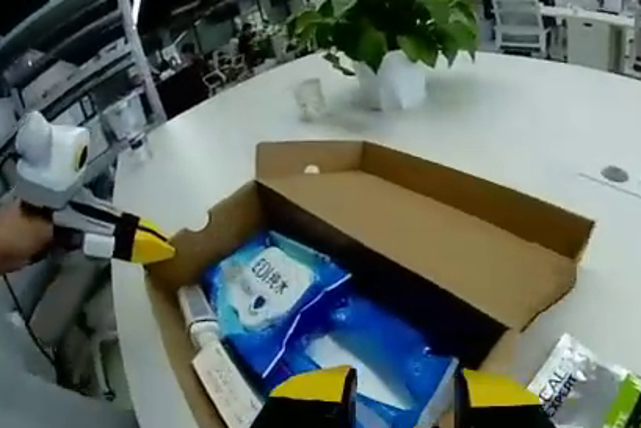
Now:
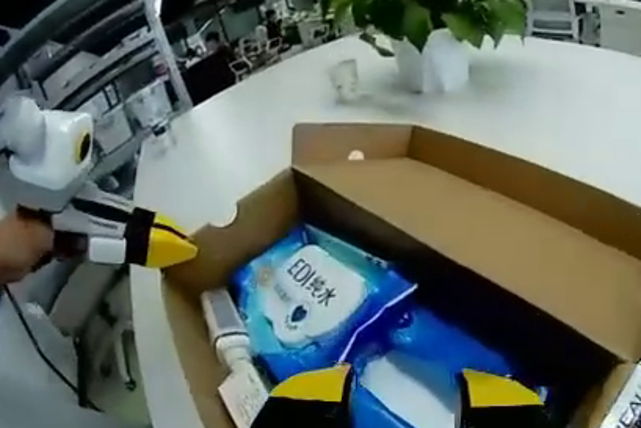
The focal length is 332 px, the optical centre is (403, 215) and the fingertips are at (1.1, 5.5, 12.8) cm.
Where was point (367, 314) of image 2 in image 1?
[310, 297]
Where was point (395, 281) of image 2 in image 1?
[334, 271]
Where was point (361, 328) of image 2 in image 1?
[304, 308]
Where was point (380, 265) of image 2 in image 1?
[324, 260]
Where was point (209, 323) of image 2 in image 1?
[184, 313]
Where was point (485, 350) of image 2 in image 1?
[406, 327]
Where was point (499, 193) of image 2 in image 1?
[435, 200]
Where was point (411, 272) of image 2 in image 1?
[349, 265]
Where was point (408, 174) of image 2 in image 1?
[356, 185]
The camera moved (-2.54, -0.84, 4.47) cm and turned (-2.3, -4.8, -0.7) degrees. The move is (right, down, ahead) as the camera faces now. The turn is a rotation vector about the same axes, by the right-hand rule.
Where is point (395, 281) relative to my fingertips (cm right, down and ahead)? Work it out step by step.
In image 1: (334, 271)
Lens distortion: small
Corrected for the turn = (334, 271) rotated by (2.3, 4.8, 0.7) degrees = (362, 256)
Disparity in x = 362 - 395 = -33 px
Pixels from centre = 362 - 403 = -41 px
Depth = (focal length * move right - pixels from centre * move ahead) / disparity = (332 * (-2.54) - (-41) * 4.47) / (-33) = (-843.28 - (-183.27)) / (-33) = -660.01 / (-33) = 20.0 cm
Right of the camera = (x - centre x) * depth / focal length = (395 - 403) * 20.0 / 332 = -0.5 cm
Down from the camera = (y - centre y) * depth / focal length = (281 - 215) * 20.0 / 332 = 4.0 cm
Offset = (right, down, depth) - fingertips = (-0.5, 4.0, 20.0) - (1.1, 5.5, 12.8) = (-1.6, -1.5, 7.2) cm
Would the fingertips close on that exact spot? no
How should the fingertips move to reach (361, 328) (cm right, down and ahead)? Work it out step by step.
In image 1: (304, 308)
Lens distortion: small
Corrected for the turn = (304, 308) rotated by (2.3, 4.8, 0.7) degrees = (333, 291)
Disparity in y = 291 - 328 = -37 px
Pixels from centre = 291 - 215 = 76 px
Depth = (focal length * move down - pixels from centre * move ahead) / disparity = (332 * (-0.84) - 76 * 4.47) / (-37) = (-278.88 - 339.72) / (-37) = -618.6 / (-37) = 16.7 cm
Right of the camera ~ -2.2 cm
Down from the camera ~ 5.9 cm
Offset = (right, down, depth) - fingertips = (-2.2, 5.9, 16.7) - (1.1, 5.5, 12.8) = (-3.3, 0.4, 3.9) cm
Would the fingertips close on that exact spot? no
